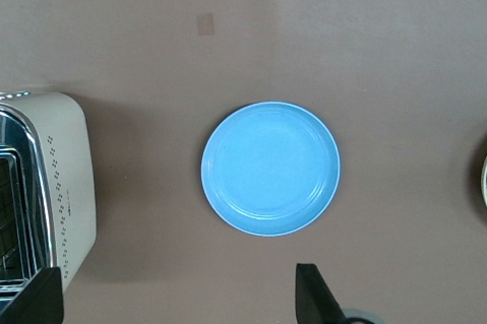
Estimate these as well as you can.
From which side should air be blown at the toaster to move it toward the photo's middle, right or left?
Left

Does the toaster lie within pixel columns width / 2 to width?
No

